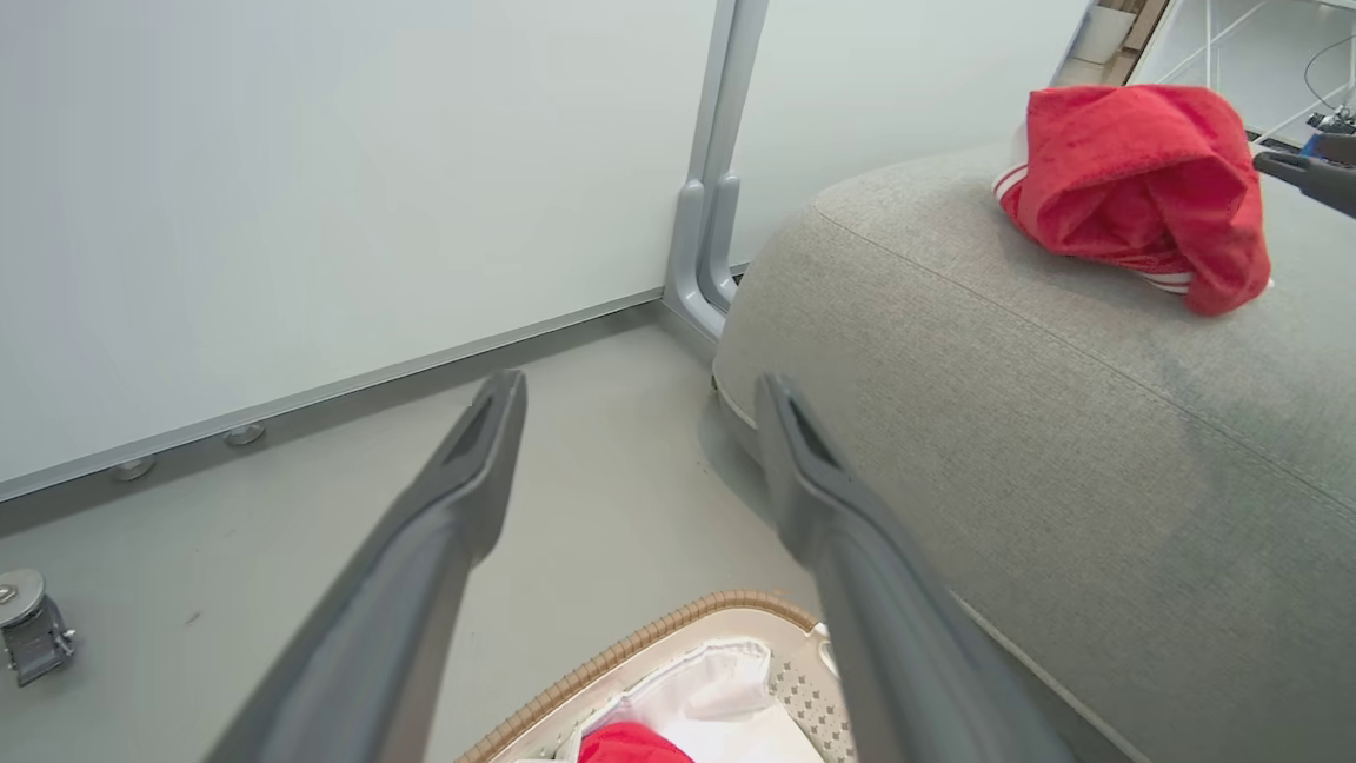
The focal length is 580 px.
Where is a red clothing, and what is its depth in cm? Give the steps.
Location: (1127, 191)
Edge pixels: (1117, 265), (1192, 87)
Size in pixels = √((1192 − 1117)² + (265 − 87)²) = 193 px
Physical size ≈ 11.2 cm
Distance from the camera = focal length × physical size / size in pixels = 580 × 11.2 / 193 = 33.7 cm
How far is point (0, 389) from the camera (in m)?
0.397
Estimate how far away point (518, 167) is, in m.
0.559
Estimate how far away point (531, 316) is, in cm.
68.0
